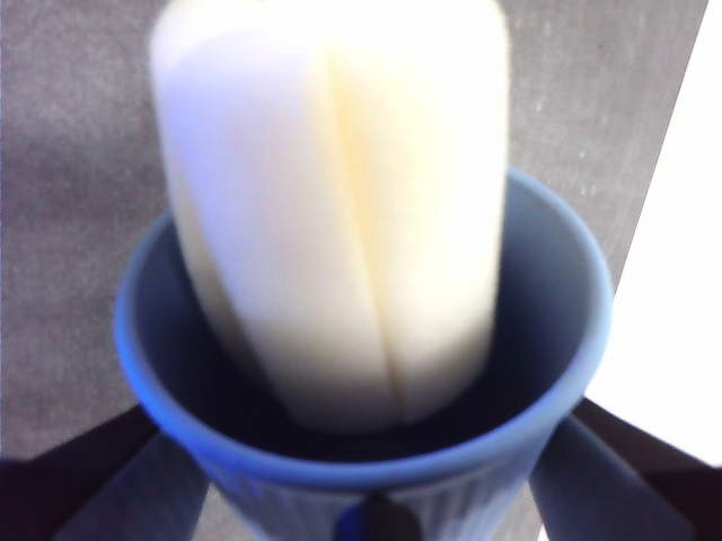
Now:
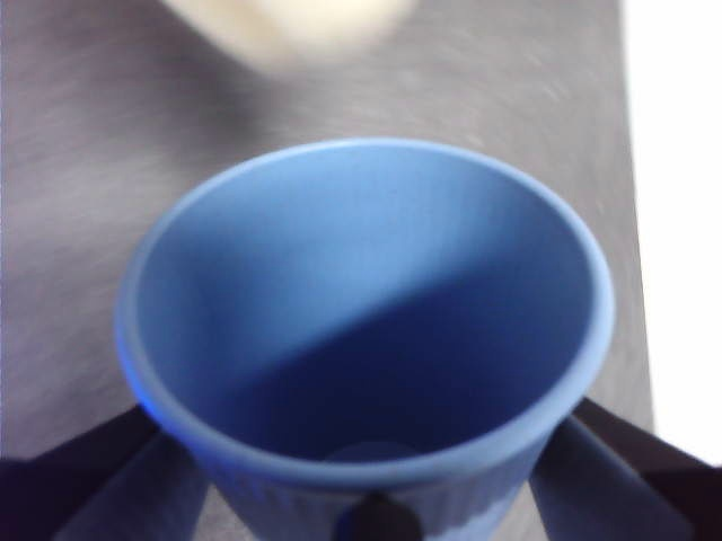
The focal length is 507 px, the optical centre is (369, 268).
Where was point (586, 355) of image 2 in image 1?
on the gripper
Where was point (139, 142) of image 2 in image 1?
hidden
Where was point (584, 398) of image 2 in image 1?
on the gripper
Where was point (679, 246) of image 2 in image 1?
[627, 378]
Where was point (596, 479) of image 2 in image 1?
on the gripper
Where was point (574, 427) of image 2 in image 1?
on the gripper
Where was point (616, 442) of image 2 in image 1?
on the gripper
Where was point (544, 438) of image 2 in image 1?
on the gripper
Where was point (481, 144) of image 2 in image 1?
hidden
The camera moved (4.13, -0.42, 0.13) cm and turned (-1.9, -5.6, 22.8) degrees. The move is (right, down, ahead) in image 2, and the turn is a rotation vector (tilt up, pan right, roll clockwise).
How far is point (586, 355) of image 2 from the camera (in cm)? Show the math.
Match in image 1: it moves with the camera, so can't triangulate
Depth by eye ≈ 7.0 cm
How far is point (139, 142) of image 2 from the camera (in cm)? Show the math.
Match in image 1: hidden, so can't triangulate
Depth by eye ≈ 19.4 cm
